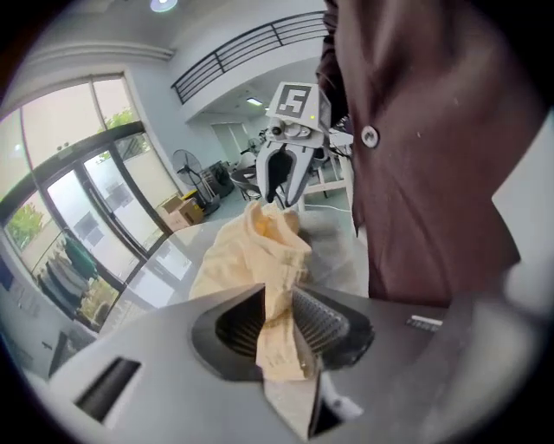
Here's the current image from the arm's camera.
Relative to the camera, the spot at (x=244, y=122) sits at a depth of 5.50 meters.
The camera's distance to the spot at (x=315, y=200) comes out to 1.51 meters.
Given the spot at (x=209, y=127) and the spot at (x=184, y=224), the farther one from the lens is the spot at (x=209, y=127).
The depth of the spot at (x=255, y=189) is 1.25 meters.
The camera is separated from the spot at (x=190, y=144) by 2.86 meters.
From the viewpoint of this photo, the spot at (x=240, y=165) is 2.30 meters away.
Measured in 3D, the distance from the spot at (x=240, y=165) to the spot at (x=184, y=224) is 1.55 meters.
